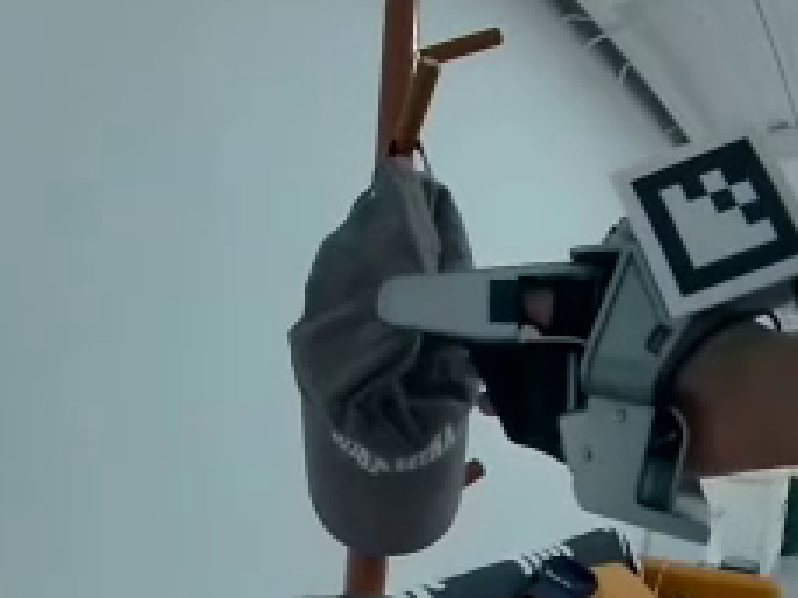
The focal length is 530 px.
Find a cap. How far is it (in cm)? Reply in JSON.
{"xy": [379, 396], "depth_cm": 30.2}
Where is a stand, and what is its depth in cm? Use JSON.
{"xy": [404, 33], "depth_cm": 41.0}
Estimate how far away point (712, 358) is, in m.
0.205
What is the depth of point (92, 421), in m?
0.772
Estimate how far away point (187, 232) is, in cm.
87.4
